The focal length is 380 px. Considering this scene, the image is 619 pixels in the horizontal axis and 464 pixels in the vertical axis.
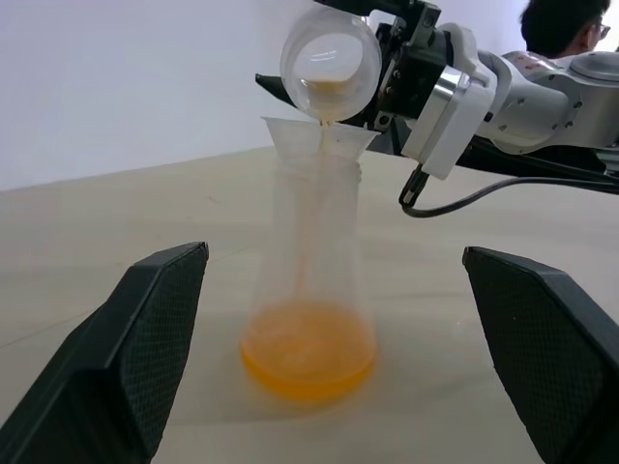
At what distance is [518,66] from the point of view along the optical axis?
25.6cm

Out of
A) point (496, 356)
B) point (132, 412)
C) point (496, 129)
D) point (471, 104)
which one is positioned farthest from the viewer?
point (496, 129)

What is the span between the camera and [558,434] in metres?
0.07

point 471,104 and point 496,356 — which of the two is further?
point 471,104

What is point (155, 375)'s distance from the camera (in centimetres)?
6.7

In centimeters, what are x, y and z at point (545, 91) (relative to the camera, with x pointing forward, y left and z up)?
(25.0, -15.6, 9.5)

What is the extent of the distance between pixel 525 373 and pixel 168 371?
0.07 meters

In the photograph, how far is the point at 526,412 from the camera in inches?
2.90

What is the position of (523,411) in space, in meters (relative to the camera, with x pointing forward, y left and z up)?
(0.075, -0.042, -0.035)

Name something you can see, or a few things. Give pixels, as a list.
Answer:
- funnel (319, 141)
- bottle (311, 251)

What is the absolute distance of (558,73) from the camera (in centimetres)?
25.0

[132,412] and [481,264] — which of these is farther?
[481,264]

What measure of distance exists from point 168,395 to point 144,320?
19 mm

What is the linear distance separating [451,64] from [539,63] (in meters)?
0.10

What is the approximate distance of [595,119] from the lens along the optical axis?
0.838 feet

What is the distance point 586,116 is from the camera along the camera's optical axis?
255 millimetres

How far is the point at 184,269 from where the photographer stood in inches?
3.27
